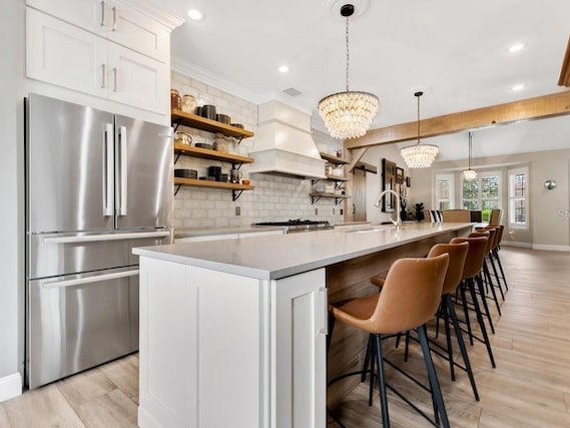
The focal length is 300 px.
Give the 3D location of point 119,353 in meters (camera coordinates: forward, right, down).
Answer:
(2.21, -1.19, 1.01)

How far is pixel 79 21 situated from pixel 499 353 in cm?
381

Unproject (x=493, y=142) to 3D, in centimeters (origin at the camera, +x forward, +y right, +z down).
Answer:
(767, 553, -189)

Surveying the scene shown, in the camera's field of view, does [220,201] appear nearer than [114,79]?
No

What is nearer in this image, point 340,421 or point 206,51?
point 340,421

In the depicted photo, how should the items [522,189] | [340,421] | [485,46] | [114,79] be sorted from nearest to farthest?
[340,421] → [114,79] → [485,46] → [522,189]

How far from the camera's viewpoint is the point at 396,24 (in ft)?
8.50

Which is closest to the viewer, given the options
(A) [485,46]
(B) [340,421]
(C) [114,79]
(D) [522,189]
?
(B) [340,421]

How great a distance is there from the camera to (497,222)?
6.33m

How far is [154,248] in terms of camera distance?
145cm

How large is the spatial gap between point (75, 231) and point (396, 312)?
6.51 ft

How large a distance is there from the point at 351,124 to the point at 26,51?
2.36 m

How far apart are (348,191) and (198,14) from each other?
4232mm

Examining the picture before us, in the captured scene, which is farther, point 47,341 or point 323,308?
point 47,341

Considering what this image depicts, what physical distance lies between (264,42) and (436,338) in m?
3.15

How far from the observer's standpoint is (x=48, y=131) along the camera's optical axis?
1884 mm

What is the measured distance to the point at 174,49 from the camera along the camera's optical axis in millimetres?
3101

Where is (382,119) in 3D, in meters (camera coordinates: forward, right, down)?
(5.18, 1.72, -1.66)

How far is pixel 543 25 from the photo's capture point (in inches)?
101

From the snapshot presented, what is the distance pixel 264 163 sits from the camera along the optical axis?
4.03 metres

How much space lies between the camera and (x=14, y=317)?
71.2 inches

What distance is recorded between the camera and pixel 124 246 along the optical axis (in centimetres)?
223

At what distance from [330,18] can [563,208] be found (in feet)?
27.2
